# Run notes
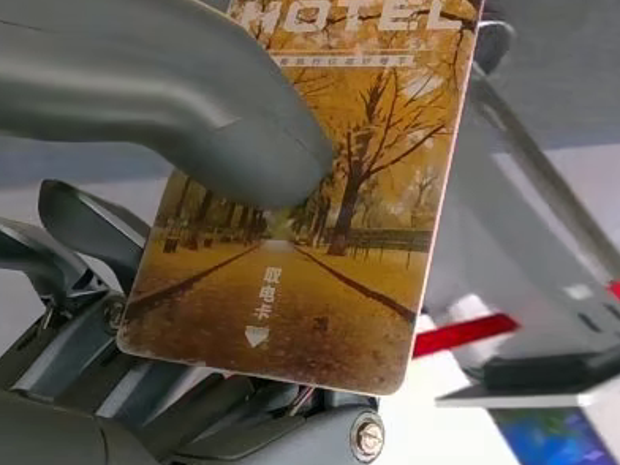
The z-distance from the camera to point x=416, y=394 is 3.59 m.
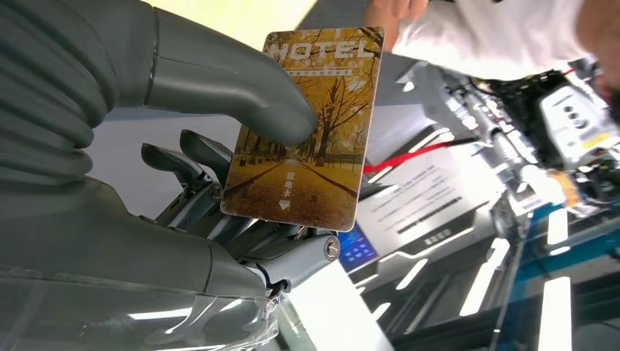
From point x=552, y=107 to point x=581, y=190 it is 0.48 m.
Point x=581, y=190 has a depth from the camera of 1.71 m.
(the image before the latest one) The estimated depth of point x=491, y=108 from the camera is 2.03 m.
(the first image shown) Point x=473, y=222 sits 1.35 m from the camera.
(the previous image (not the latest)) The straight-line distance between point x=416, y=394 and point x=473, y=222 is 2.41 m.
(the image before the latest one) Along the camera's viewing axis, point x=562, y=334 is 1.24 m out.
